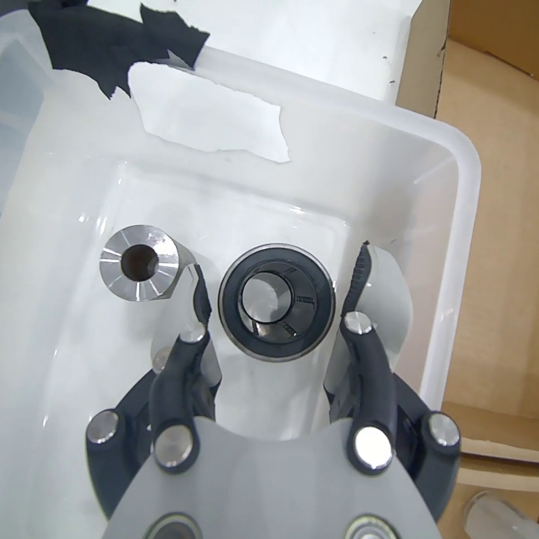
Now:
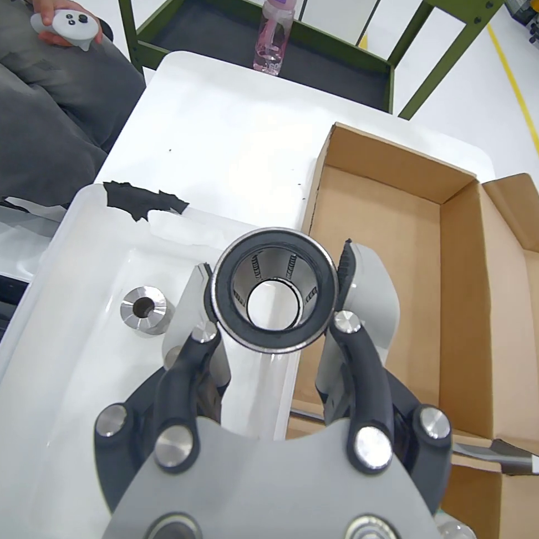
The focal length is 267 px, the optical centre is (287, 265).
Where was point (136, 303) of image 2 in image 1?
[127, 255]
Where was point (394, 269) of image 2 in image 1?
[523, 203]
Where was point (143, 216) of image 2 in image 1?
[121, 84]
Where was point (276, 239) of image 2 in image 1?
moved
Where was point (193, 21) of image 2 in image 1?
out of view
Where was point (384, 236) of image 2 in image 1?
[511, 150]
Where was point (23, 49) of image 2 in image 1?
out of view
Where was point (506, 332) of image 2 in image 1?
out of view
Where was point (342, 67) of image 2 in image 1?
out of view
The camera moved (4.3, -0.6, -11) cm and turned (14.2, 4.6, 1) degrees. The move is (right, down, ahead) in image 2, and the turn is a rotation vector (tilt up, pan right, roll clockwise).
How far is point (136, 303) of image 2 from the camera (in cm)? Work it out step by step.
In image 1: (127, 255)
Lens distortion: small
Corrected for the turn = (127, 255) rotated by (-14.2, -4.6, -1) degrees = (92, 327)
Disparity in x = 92 - 136 = -44 px
Pixels from centre = 92 - 287 = -195 px
Depth = (focal length * move right - pixels from centre * move ahead) / disparity = (267 * 4.3 - (-195) * (-11)) / (-44) = (1148.1 - 2145) / (-44) = -996.9 / (-44) = 22.7 cm
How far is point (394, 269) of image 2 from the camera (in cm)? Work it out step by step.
In image 1: (523, 203)
Lens distortion: too large to triangulate
Depth ≈ 34.9 cm
